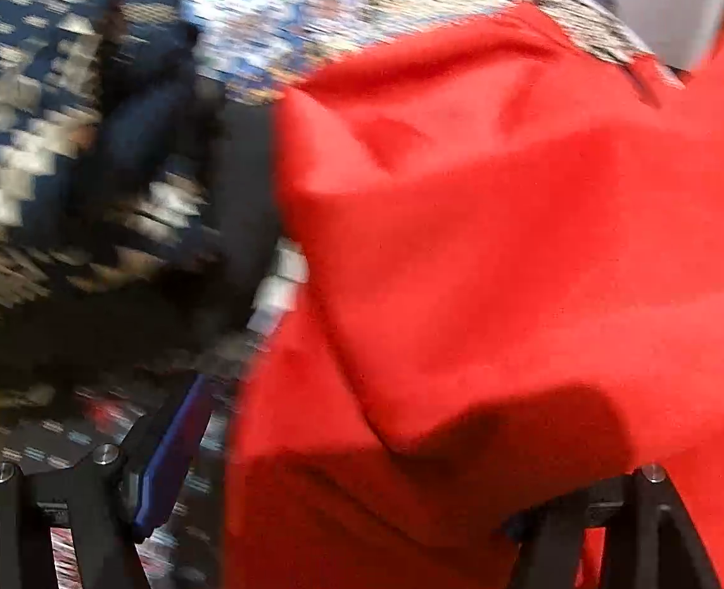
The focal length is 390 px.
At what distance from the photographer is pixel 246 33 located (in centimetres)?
31.6

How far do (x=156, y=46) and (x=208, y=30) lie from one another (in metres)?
0.26

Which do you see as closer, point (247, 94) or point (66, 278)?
point (66, 278)

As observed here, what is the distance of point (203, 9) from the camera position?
288mm

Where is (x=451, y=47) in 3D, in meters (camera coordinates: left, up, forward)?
(-0.055, 0.141, 0.189)

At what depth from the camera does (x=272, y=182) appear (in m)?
0.15

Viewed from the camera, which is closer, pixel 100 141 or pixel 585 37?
pixel 100 141

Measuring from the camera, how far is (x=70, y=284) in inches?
3.36

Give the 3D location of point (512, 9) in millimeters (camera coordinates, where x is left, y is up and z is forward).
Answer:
(-121, 212, 221)

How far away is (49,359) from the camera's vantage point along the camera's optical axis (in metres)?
0.10

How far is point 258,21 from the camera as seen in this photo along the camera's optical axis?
0.32m

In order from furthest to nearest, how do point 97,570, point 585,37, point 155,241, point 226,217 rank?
point 585,37 > point 226,217 > point 155,241 > point 97,570

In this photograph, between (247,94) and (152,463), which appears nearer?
(152,463)

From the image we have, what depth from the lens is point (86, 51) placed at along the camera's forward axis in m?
0.08

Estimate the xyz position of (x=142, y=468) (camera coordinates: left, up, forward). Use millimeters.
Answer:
(45, -37, 66)

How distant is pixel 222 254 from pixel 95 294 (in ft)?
0.15

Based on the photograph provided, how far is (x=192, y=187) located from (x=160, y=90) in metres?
0.04

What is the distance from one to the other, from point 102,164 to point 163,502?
85 mm

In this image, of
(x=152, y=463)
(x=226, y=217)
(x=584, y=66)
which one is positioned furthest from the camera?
(x=584, y=66)

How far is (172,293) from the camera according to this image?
0.11 m

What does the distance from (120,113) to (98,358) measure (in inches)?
3.17

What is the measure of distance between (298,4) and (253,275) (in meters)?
0.35

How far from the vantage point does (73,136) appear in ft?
0.25
